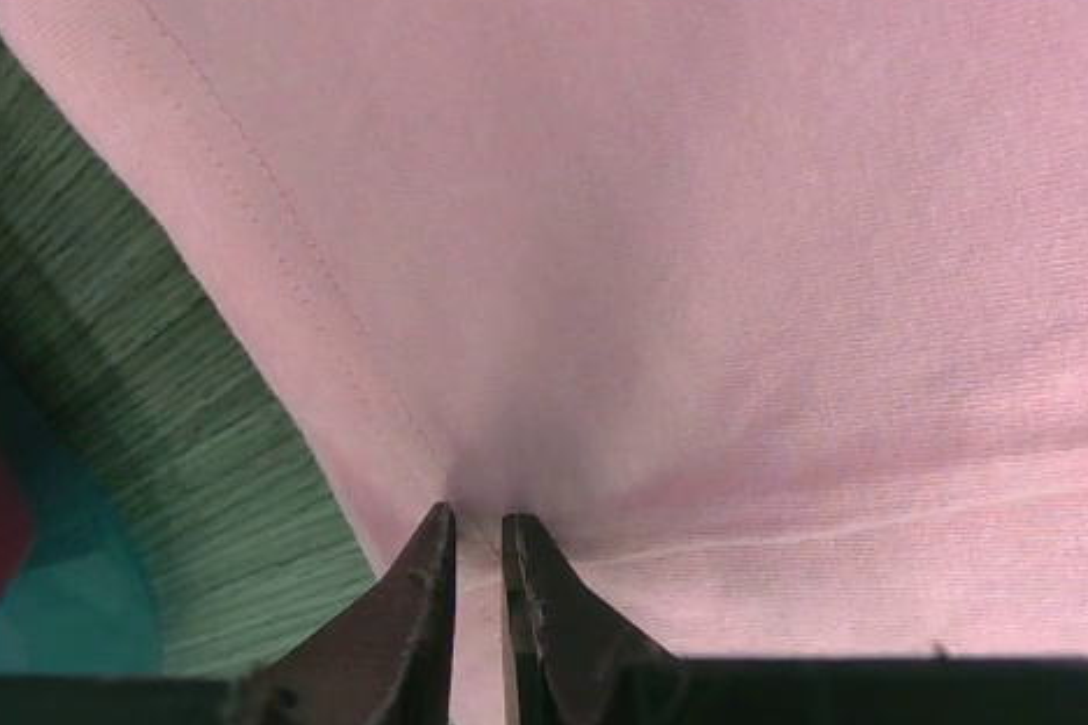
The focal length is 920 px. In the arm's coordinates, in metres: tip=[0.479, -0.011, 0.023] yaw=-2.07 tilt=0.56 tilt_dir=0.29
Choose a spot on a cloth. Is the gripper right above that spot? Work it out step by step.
Cloth: pixel (752, 219)
Spot straight below the gripper: (500, 507)
Offset right in the picture ~ 0.035 m
Offset up in the picture ~ 0.055 m
Picture right, in the arm's axes = (cos(yaw), sin(yaw)) = (cos(-2.07), sin(-2.07)) = (-0.479, -0.878)
Picture up, in the arm's axes = (-sin(yaw), cos(yaw)) = (0.878, -0.479)
Move = offset right * picture right + offset up * picture up = 0.035 * (-0.479, -0.878) + 0.055 * (0.878, -0.479) = (0.032, -0.057) m
Goal = tip + move = (0.479, -0.011) + (0.032, -0.057) = (0.511, -0.068) m
Distance to move = sqrt(0.032**2 + (-0.057)**2) = 0.065 m
Lined up (within 0.02 m)? 0.065 >= 0.02, so no
